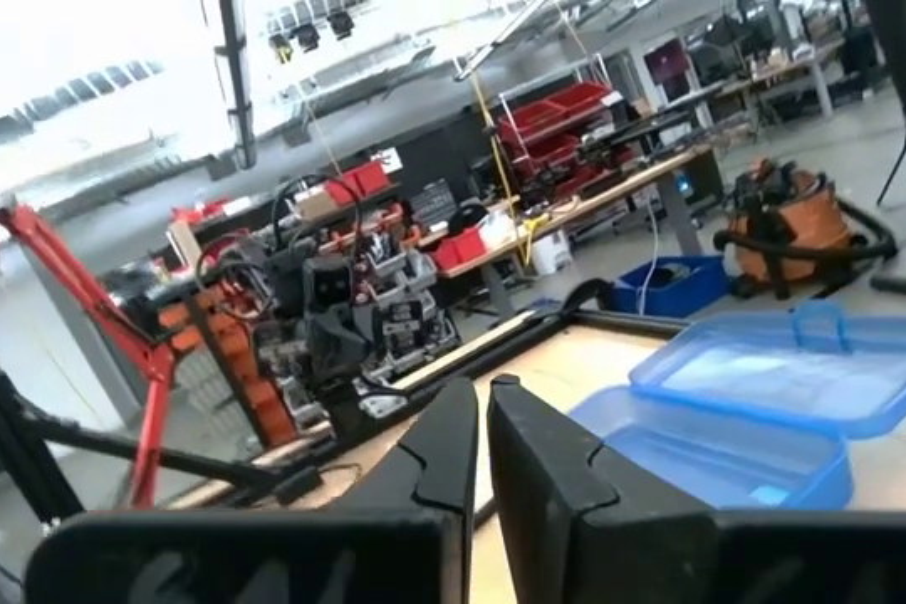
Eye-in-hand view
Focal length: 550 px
(1) Looking at the image, is the tray at x=745, y=462 situated on the gripper's left or right?
Solution: right
(2) Can you tell how far the tray at x=745, y=462 is from the camera?
Solution: approximately 39.2 cm
